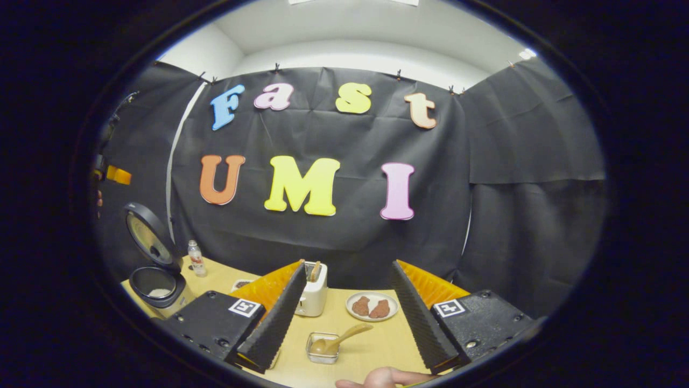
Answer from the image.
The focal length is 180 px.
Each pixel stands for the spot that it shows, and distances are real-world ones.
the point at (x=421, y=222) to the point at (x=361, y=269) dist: 420 millimeters.
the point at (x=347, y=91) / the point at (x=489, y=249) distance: 1313 millimeters.
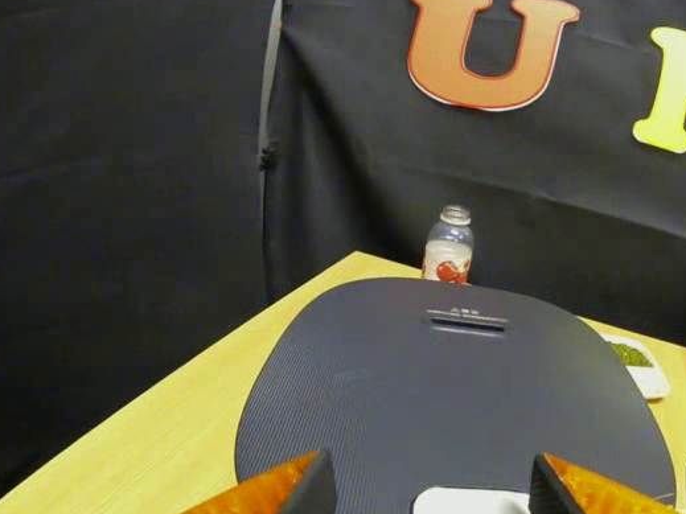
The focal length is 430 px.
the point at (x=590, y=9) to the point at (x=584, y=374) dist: 750 millimeters.
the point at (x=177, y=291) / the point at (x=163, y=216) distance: 186 millimeters.
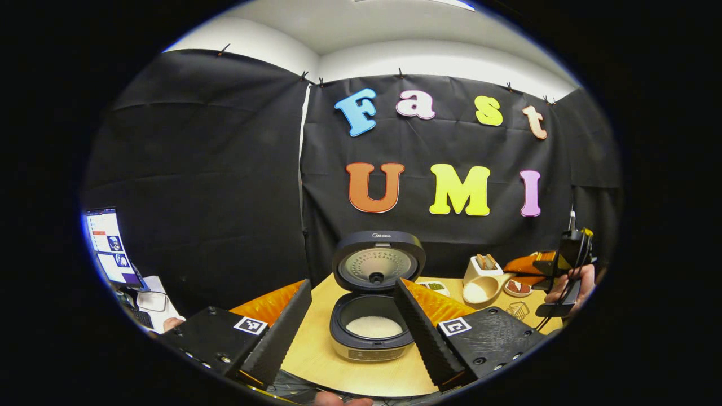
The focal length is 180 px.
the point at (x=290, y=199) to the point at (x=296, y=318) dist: 949 millimeters.
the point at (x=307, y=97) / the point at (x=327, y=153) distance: 514 millimeters.
